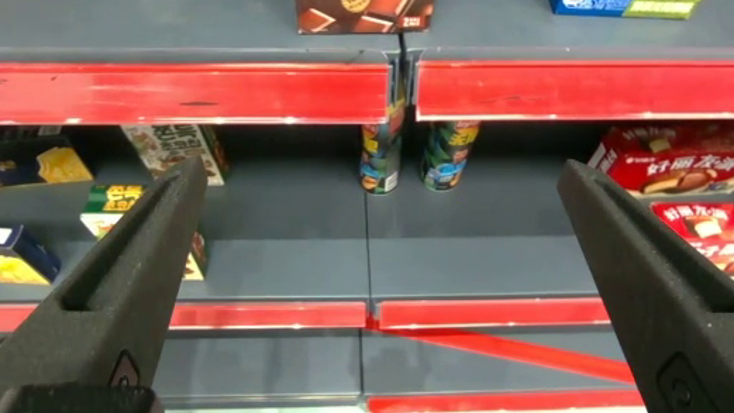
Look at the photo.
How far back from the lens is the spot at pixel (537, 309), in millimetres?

approximately 630 mm

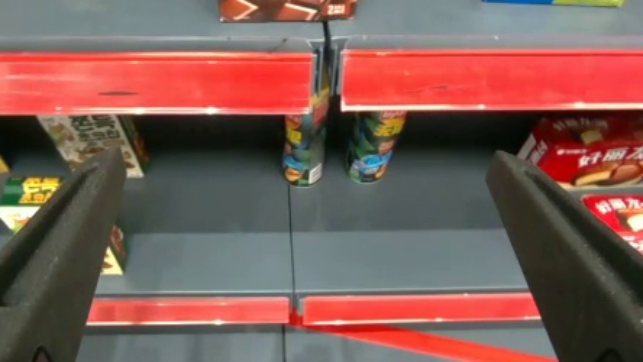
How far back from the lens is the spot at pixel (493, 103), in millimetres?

approximately 347 mm

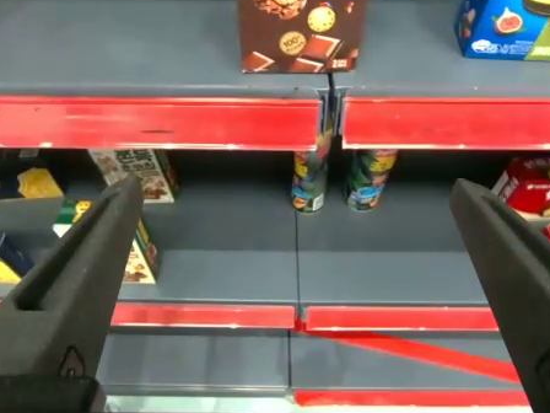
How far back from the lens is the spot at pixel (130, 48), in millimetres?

approximately 338 mm

